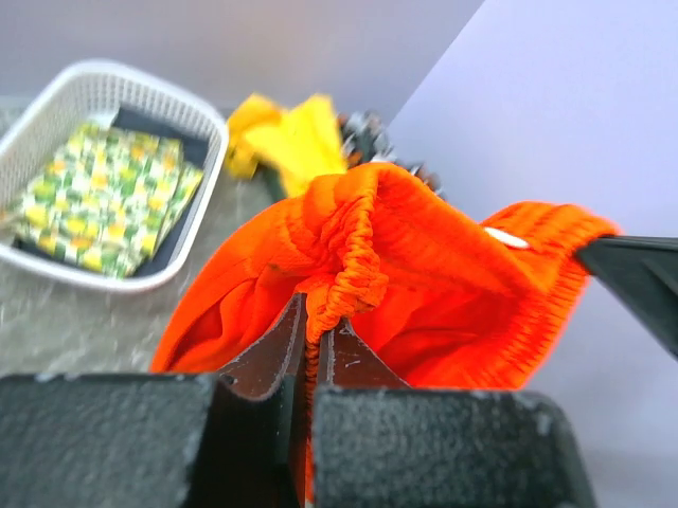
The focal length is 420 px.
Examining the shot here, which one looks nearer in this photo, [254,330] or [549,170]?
[254,330]

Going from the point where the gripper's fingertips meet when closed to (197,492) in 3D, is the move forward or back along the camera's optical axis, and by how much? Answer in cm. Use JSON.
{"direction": "back", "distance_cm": 11.5}

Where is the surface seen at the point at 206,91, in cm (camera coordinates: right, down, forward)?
(-23.3, -29.3, 73.1)

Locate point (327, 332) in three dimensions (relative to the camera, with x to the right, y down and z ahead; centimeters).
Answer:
(-0.2, 1.9, 10.6)

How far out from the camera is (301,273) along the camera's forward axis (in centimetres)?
15.6

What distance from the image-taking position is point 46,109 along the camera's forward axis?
54.2cm

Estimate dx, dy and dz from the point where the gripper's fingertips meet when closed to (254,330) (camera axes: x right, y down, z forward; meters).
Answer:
(-0.029, 0.013, 0.023)

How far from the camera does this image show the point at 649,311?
229mm

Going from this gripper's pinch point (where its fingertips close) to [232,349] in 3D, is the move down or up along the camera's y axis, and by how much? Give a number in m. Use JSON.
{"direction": "down", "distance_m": 0.023}

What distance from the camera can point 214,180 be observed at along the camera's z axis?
602 mm

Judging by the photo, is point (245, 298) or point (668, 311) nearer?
point (245, 298)

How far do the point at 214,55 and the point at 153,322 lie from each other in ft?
1.435

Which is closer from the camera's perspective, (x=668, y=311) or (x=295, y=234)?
(x=295, y=234)

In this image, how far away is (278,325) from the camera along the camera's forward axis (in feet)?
0.366

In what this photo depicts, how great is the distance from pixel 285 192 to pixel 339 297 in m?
0.558

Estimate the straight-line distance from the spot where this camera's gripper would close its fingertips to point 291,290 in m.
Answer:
0.020

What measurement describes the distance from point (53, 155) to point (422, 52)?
670 millimetres

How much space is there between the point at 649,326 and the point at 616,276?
0.032 m

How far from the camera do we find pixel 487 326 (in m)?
0.232

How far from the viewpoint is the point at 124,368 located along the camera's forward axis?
0.508 m

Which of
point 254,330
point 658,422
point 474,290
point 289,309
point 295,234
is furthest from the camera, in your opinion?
point 658,422

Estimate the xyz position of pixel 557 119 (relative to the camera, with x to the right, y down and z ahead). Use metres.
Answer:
(0.363, -0.227, 0.677)

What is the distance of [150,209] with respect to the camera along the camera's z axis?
1.953ft

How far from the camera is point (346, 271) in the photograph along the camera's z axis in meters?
0.122

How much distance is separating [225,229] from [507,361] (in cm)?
53.7

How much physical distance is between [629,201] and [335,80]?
0.551 meters

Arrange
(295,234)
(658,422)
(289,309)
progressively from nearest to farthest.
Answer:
(289,309)
(295,234)
(658,422)
